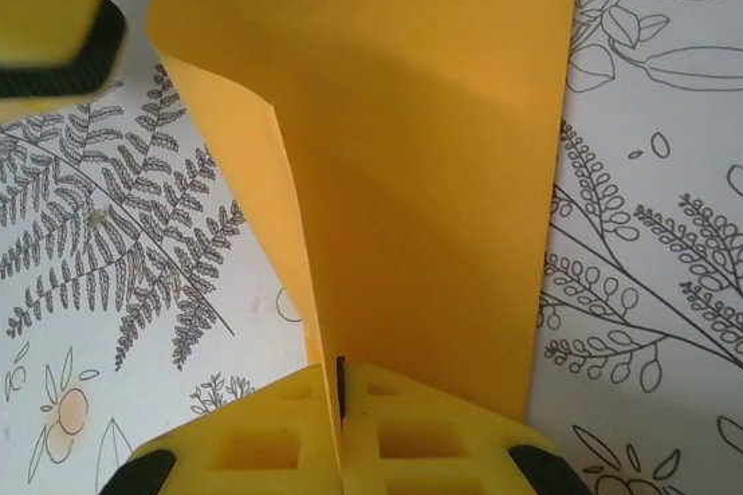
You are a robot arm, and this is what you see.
Figure out whether the paper at pixel (423,134) lies left or right of the hand. Return JSON.
=> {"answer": "right"}
Along the approach axis, how far is the paper at pixel (423,134) ahead of the jaws (cm)? Return JSON.
=> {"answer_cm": 3.0}
